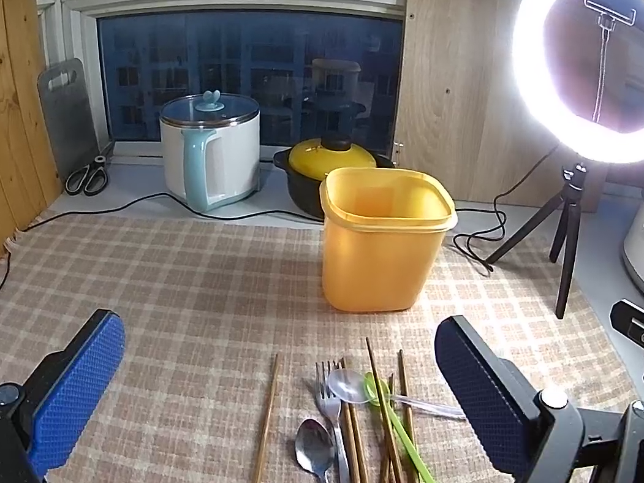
Estimate the real-world distance between the green plastic stick at (415, 460) and the empty yellow bin at (382, 239). Reply in plain English.
That's roughly 217 mm.

Does the kettle at (209, 152) fit in 200 mm of space side to side? (yes/no)
yes

From the camera's point of view, which is nearer: the kettle at (209, 152) or the empty yellow bin at (382, 239)? Reply in plain English.
Going with the empty yellow bin.

Give an estimate of the distance between the kettle at (209, 152) and the metal spoon at (315, 446). Reply in plain English.
Best guess: 421 mm.

